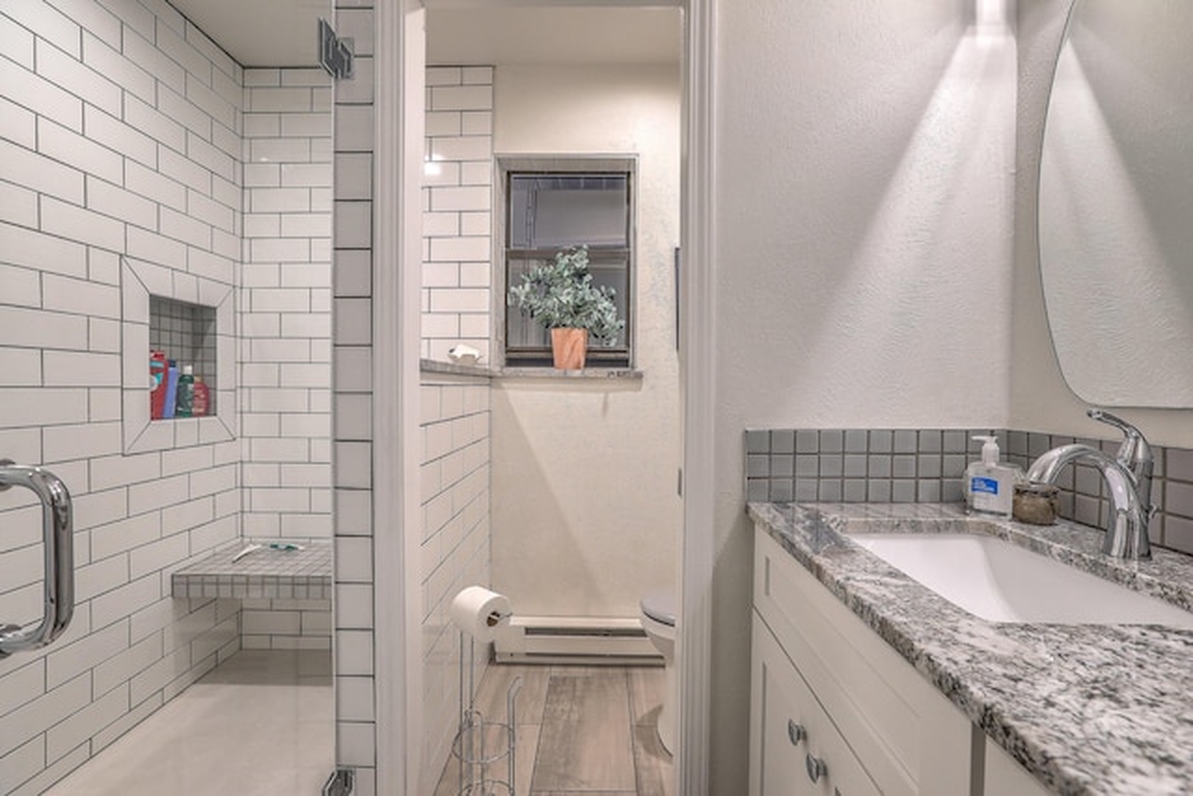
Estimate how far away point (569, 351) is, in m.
2.801
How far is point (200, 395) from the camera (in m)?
1.271
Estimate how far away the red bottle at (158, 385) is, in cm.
116.9
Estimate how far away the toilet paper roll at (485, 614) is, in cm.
167.0
